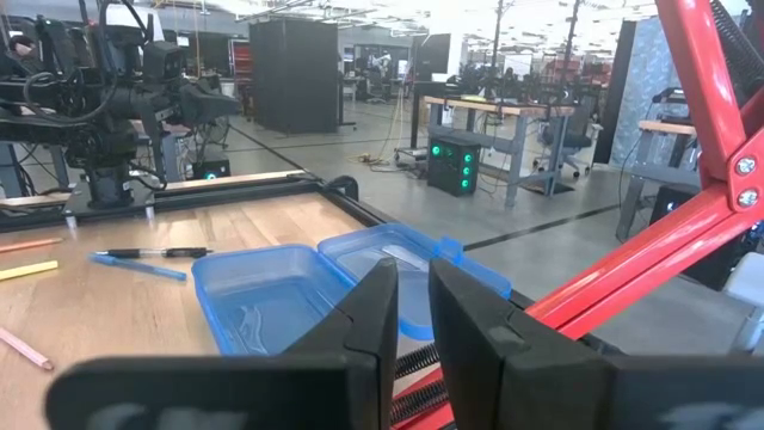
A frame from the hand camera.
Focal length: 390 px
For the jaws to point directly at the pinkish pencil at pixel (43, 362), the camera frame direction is down.
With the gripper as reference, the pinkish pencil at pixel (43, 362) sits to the left.
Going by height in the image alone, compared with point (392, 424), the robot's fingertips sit higher.
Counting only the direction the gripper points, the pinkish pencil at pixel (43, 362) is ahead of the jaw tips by 170 mm.
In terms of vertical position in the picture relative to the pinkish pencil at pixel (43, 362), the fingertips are further up.
